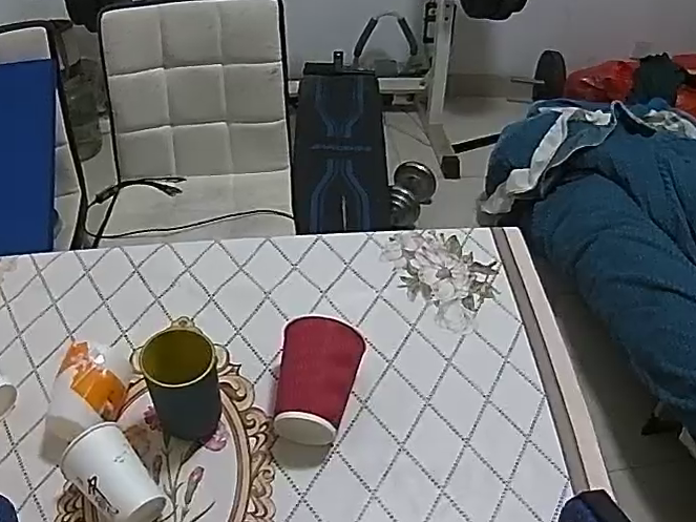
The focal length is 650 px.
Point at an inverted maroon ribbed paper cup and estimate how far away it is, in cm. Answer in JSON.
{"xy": [314, 378], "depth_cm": 62.2}
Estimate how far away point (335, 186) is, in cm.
187.5
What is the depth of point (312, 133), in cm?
203.1
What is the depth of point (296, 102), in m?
2.17
